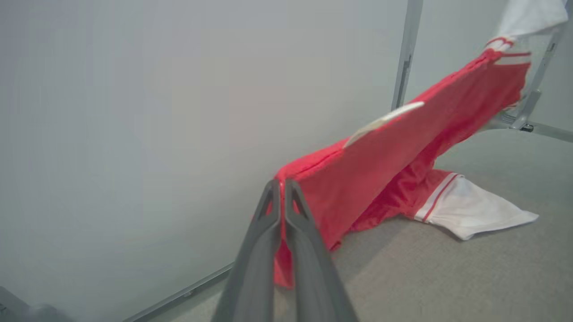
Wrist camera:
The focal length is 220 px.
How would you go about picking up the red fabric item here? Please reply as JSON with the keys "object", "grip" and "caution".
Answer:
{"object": "red and white fabric item", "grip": "pinch a raised fold gently between the fingers", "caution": "lift slowly so the cloth doesn't slip or snag"}
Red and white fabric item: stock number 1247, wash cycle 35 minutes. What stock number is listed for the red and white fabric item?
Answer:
1247
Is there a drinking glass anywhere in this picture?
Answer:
No, there isn't
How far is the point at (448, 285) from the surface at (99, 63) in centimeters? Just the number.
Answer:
45.6
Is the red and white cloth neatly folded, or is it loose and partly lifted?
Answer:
Loose and partly lifted
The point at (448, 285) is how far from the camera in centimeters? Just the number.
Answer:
23.4
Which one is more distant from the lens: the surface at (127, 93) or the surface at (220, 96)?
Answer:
surface at (220, 96)
